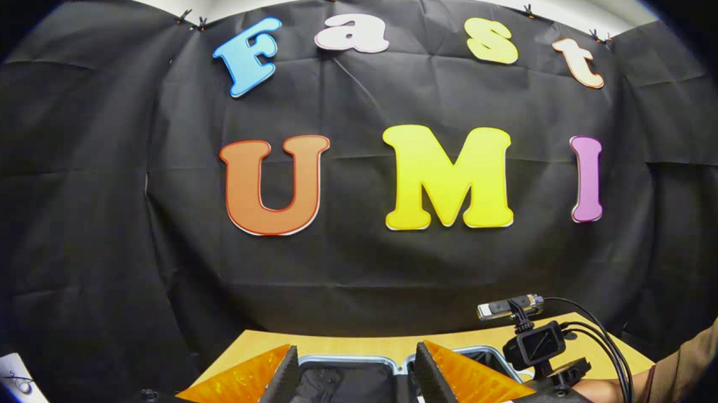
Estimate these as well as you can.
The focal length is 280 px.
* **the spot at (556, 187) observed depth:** 620 mm
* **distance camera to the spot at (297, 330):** 656 mm
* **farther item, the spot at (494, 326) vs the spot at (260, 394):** the spot at (494, 326)
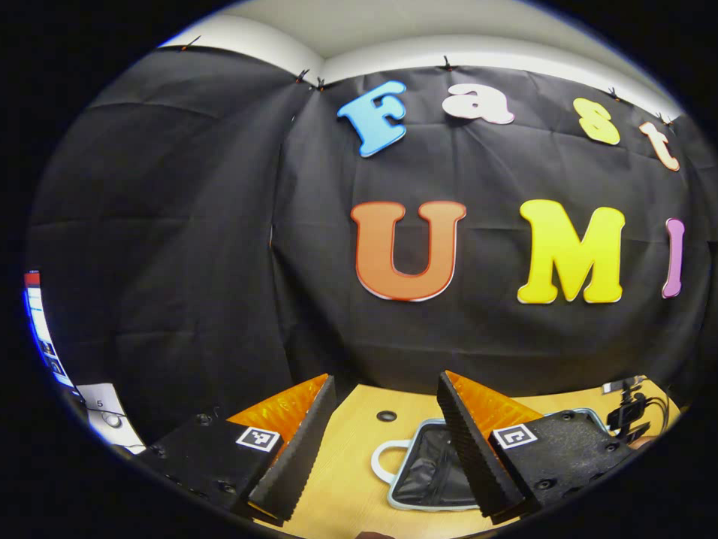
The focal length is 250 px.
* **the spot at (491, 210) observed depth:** 508 mm
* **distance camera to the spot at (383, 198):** 625 mm
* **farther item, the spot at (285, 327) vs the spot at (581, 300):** the spot at (285, 327)
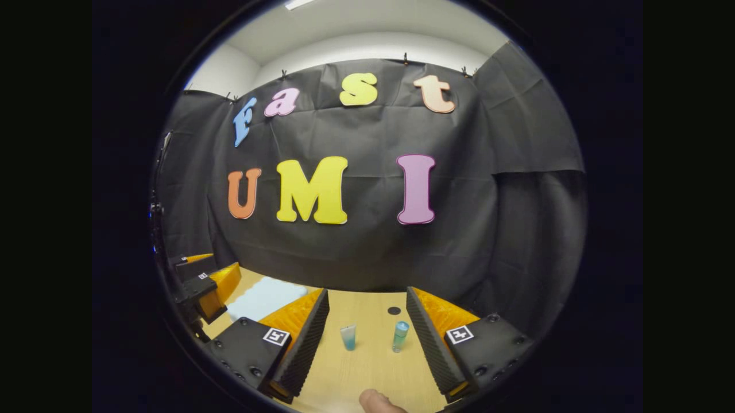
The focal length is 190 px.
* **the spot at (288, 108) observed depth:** 766 mm
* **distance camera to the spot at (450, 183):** 749 mm
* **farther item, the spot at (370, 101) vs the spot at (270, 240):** the spot at (270, 240)
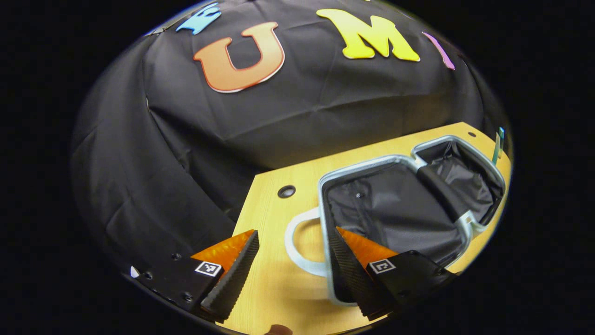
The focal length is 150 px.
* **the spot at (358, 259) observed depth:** 76 mm
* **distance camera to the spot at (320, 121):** 409 mm
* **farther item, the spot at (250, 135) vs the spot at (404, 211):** the spot at (250, 135)
